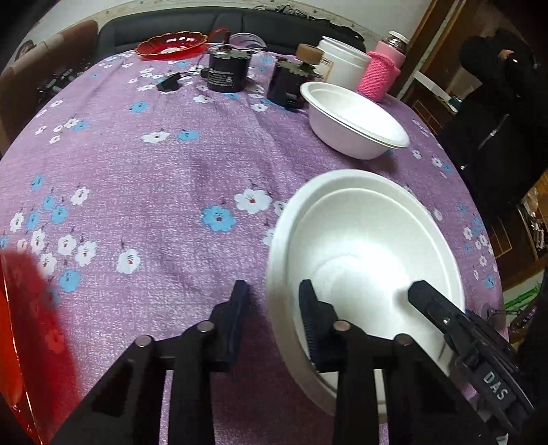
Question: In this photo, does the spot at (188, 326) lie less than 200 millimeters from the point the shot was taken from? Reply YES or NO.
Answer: YES

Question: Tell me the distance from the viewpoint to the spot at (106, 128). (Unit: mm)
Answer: About 160 millimeters.

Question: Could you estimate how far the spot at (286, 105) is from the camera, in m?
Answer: About 0.241 meters from the camera.

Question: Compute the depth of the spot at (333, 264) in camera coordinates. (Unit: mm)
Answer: The spot at (333, 264) sits about 142 millimeters away.

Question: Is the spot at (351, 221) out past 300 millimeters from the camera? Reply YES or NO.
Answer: NO

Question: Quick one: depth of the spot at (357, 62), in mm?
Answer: Roughly 211 millimeters.

